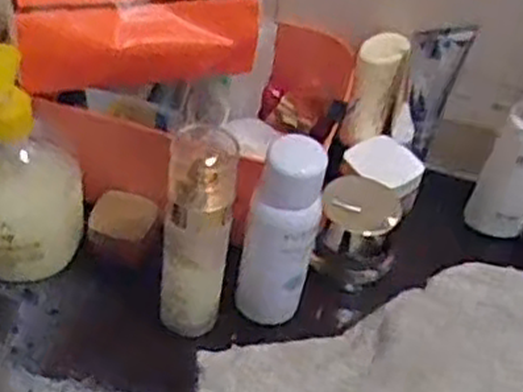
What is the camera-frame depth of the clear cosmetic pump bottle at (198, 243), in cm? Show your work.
Opposite edges: (206, 125), (189, 338)
True size across the line of sight ≈ 13.4 cm
Apparent size = √((206 - 189)² + (338 - 125)²) = 214 px
Focal length ≈ 830 px
Distance from the camera = focal length · true size / apparent size = 830 · 13.4 / 214 = 52.0 cm
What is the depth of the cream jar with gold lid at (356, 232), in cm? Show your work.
Opposite edges: (366, 178), (346, 291)
True size across the line of sight ≈ 8.4 cm
Apparent size = √((366 - 346)² + (291 - 178)²) = 115 px
Distance from the camera = focal length · true size / apparent size = 830 · 8.4 / 115 = 60.6 cm
